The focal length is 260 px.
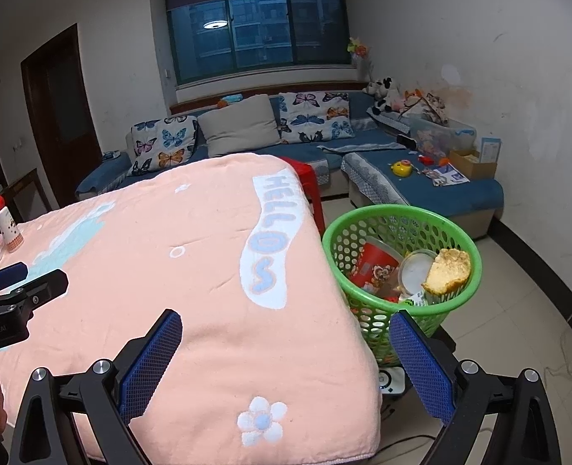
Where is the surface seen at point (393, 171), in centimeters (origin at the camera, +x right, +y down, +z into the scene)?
(58.1, -33.6, 128.9)

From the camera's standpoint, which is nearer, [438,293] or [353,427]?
[353,427]

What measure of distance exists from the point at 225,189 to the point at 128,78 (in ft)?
6.984

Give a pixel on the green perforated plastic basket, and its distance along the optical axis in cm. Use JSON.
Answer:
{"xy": [401, 219], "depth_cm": 49.1}

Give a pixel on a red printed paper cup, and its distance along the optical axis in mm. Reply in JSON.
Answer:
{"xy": [374, 264], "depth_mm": 439}

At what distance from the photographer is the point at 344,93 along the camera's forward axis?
6.582 ft

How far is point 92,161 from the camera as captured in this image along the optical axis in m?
2.020

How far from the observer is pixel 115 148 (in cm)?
197.1

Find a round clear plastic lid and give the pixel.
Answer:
(415,268)

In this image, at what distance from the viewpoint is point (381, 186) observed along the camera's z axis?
123.9 centimetres

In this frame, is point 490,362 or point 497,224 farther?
point 497,224

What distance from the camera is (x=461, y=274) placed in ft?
1.131

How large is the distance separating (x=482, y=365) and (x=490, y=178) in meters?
1.074

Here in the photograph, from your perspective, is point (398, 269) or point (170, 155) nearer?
point (398, 269)

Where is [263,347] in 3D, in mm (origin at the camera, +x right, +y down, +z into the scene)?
(-22, 112, 233)

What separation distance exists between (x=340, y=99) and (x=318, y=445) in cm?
230.3

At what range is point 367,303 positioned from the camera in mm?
301

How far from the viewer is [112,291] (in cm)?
31.3

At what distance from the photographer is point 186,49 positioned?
2223mm

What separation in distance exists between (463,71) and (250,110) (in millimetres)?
1643
